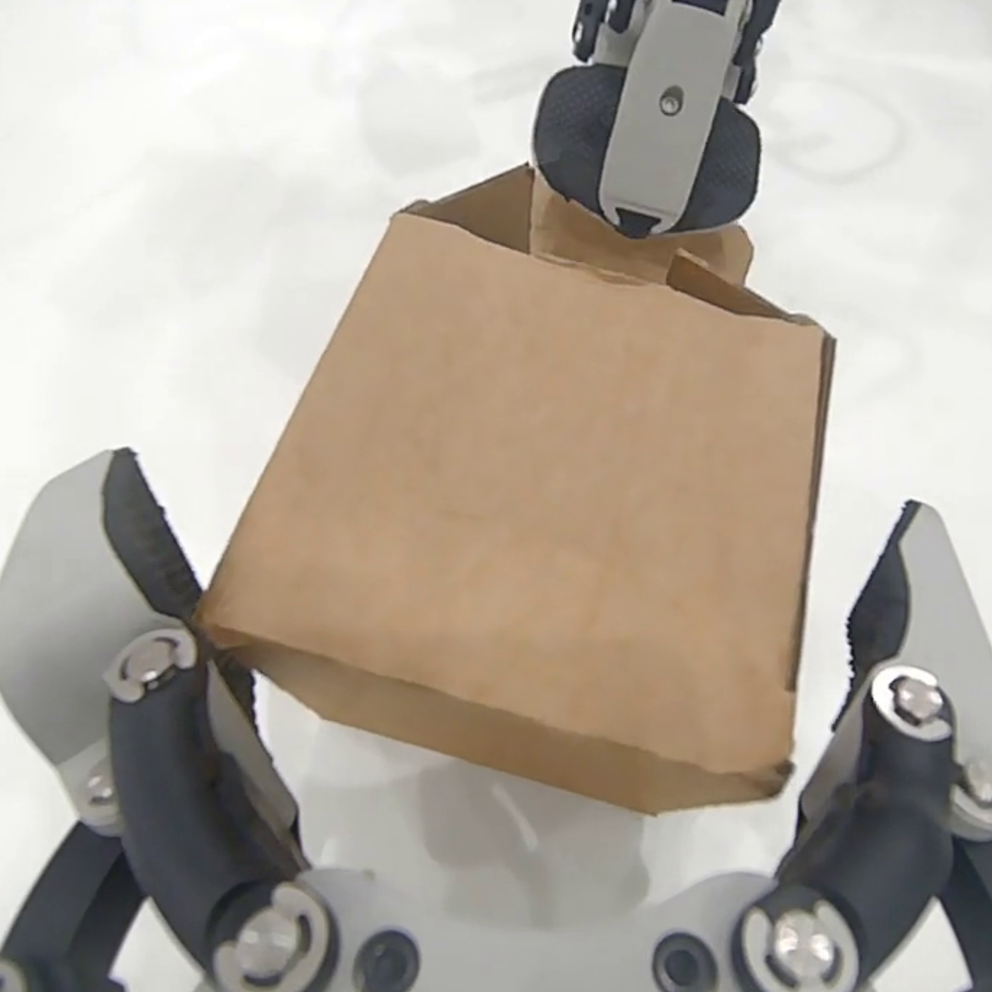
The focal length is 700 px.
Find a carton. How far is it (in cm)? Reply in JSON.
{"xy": [527, 511], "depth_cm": 10.1}
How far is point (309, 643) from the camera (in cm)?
9.1
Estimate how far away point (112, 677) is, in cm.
7.6
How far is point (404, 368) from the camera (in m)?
0.111
